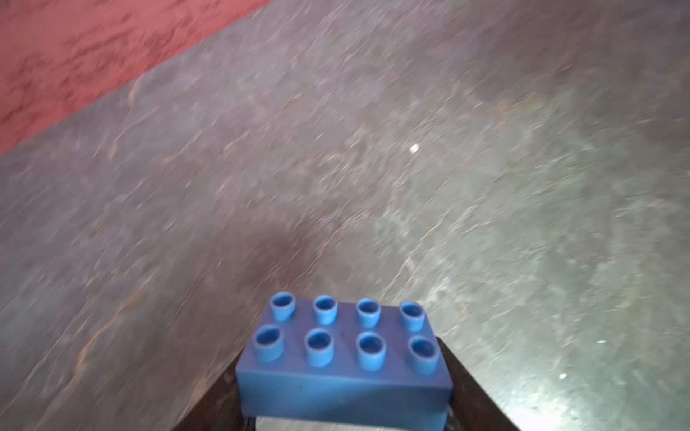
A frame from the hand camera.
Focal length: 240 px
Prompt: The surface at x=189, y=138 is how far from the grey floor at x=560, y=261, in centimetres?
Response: Just about 37.2 cm.

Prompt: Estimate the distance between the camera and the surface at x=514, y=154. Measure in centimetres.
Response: Approximately 22.7 cm.

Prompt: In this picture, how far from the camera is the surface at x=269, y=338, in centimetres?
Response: About 8.1 cm from the camera.

